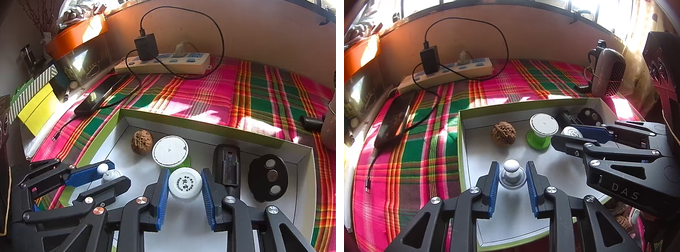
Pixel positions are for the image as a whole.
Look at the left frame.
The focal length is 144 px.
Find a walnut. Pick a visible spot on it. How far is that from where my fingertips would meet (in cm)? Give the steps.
Where the fingertips would meet: at (184, 176), depth ≈ 12.9 cm
Walnut: at (142, 141), depth ≈ 15.3 cm
Forward = object depth - fingertip depth = 15.3 - 12.9 = 2.4 cm
Right of the fingertips ≈ -4.7 cm
Down from the fingertips ≈ -3.1 cm
Straight-line distance = sqrt(forward^2 + right^2 + down^2) = sqrt(2.4^2 + (-4.7)^2 + (-3.1)^2) = 6.1 cm
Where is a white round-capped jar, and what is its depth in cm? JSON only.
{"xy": [184, 182], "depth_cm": 10.5}
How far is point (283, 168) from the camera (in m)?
0.107
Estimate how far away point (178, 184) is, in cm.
10.5
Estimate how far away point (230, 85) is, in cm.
24.5
